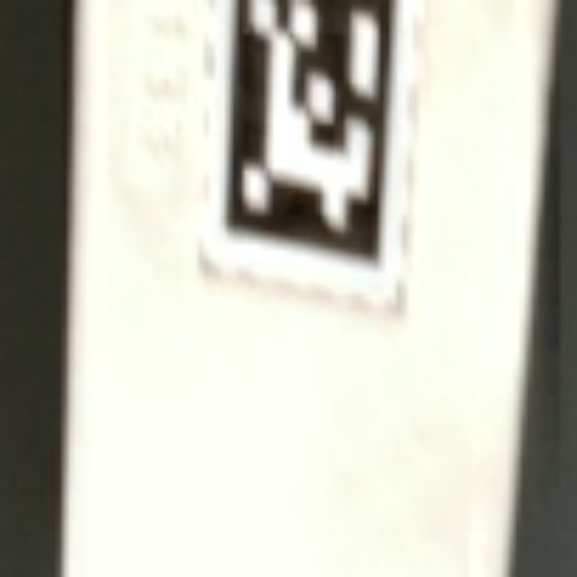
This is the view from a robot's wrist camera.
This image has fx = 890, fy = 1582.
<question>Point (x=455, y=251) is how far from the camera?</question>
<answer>11.0 centimeters</answer>
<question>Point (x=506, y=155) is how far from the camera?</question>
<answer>10.7 centimeters</answer>
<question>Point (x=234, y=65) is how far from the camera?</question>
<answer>10.9 centimeters</answer>
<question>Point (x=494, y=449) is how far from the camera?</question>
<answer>11.5 centimeters</answer>
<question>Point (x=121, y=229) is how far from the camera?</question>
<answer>11.5 centimeters</answer>
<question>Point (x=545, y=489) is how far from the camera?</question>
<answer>14.3 centimeters</answer>
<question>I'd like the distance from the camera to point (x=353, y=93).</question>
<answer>10.8 centimeters</answer>
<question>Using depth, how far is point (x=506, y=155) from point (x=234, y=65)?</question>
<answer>3.4 centimeters</answer>
